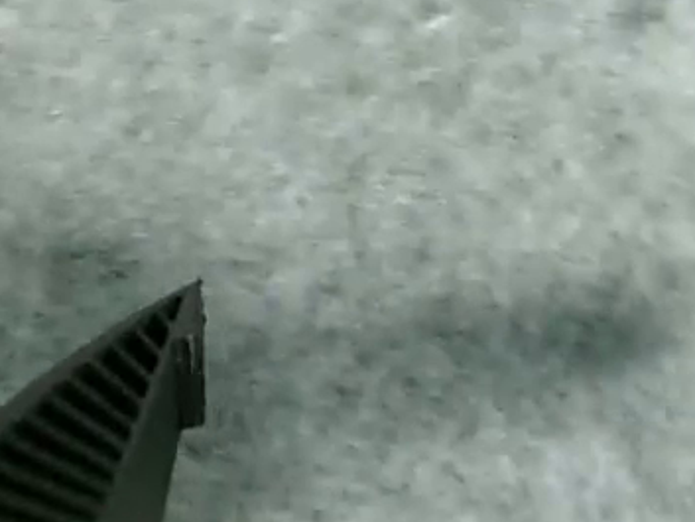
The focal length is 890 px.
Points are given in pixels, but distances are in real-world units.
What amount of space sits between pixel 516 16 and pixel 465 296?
4.4 cm

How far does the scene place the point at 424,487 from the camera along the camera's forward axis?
0.442ft

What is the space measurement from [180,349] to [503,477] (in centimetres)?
5.1

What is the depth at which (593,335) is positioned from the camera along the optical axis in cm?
13.6

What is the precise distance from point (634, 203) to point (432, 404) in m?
0.043

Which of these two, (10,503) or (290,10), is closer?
(10,503)

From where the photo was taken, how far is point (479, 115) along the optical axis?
0.456ft

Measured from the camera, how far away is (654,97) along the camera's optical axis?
0.456 ft

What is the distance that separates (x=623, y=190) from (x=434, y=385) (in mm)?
41

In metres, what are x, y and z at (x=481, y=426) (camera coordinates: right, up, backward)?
(0.019, -0.024, -0.136)

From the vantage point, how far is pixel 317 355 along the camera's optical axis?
13.7 cm

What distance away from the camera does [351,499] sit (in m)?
0.135

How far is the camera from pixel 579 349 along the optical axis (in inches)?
5.37

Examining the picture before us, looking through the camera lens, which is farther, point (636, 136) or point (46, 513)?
point (636, 136)

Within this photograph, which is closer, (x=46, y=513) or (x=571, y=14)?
(x=46, y=513)

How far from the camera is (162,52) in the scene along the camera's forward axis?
0.141m

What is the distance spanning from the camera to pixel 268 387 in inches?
5.38

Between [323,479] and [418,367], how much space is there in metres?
0.022

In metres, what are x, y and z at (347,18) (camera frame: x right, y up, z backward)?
(0.000, 0.039, -0.140)

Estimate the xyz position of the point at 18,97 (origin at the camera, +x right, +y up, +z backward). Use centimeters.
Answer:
(-5.4, 2.7, -14.0)

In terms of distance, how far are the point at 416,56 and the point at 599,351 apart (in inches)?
2.05
